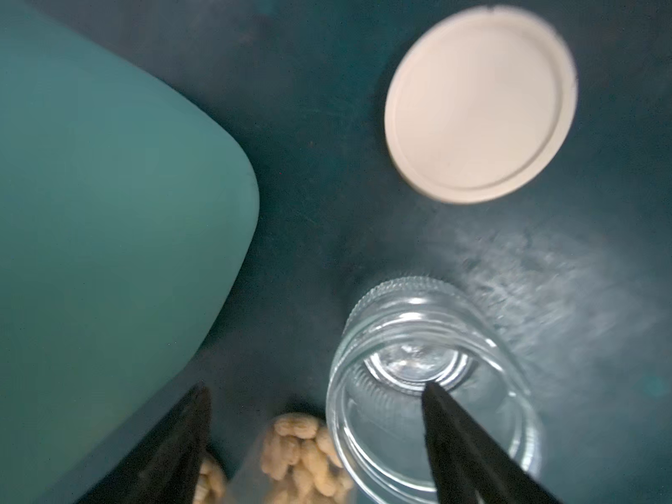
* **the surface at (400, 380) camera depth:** 17 cm
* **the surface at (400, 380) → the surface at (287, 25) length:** 20 cm
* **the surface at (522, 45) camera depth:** 12 cm
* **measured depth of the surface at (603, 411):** 16 cm
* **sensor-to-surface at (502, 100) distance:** 13 cm
